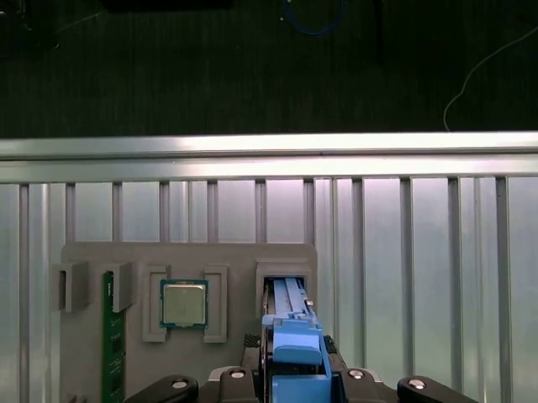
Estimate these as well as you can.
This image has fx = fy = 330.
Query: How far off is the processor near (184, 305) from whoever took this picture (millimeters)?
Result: 252mm
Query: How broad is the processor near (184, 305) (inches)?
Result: 1.4in
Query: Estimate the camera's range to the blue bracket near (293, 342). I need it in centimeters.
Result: 11.7cm
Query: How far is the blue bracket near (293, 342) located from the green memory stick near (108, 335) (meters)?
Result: 0.186m
